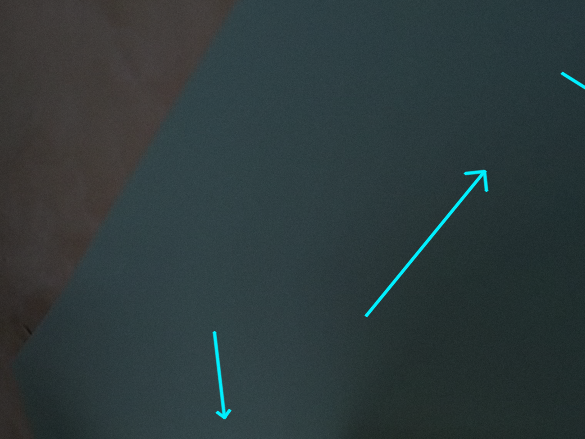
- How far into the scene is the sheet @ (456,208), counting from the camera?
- 69 mm
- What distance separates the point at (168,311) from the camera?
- 118 mm
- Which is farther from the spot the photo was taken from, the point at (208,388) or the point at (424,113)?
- The point at (208,388)
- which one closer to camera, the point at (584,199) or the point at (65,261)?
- The point at (584,199)
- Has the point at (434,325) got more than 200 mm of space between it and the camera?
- Nope
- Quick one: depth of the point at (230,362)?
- 105 mm
